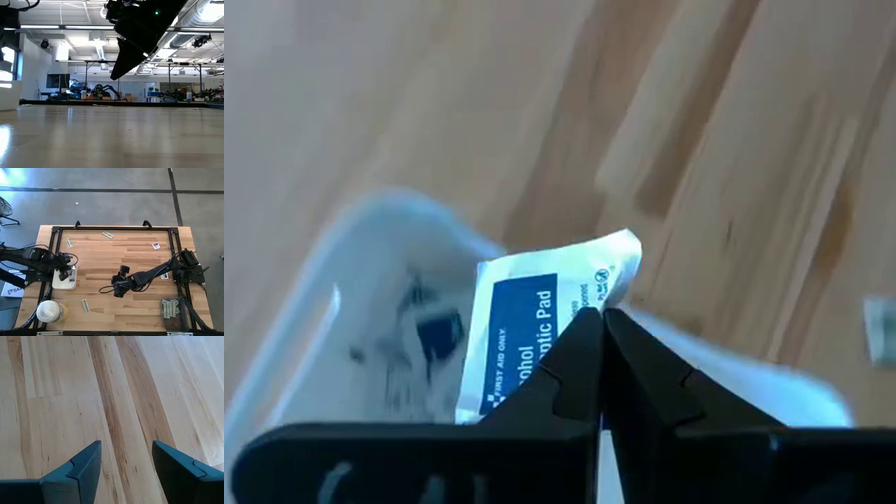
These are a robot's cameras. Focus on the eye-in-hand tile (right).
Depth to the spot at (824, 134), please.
Approx. 0.270 meters.

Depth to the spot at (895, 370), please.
Approx. 0.257 meters.

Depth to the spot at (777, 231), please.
Approx. 0.257 meters.

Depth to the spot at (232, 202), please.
Approx. 0.217 meters.

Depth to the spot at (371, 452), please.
Approx. 0.034 meters.

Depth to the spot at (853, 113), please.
Approx. 0.275 meters.

